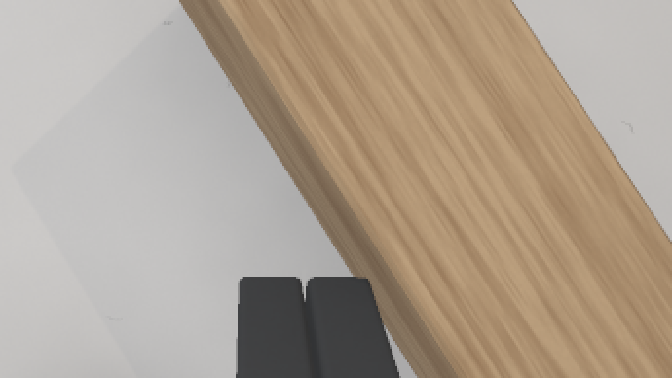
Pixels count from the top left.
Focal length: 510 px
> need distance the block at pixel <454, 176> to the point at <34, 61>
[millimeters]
102
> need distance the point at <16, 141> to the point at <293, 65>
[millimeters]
76
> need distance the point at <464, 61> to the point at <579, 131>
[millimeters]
22
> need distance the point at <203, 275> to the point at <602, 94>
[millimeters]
107
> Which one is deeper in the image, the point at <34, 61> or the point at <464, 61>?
point at <34, 61>
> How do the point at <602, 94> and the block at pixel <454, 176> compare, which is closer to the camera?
block at pixel <454, 176>
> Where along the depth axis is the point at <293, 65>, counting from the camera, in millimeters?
88
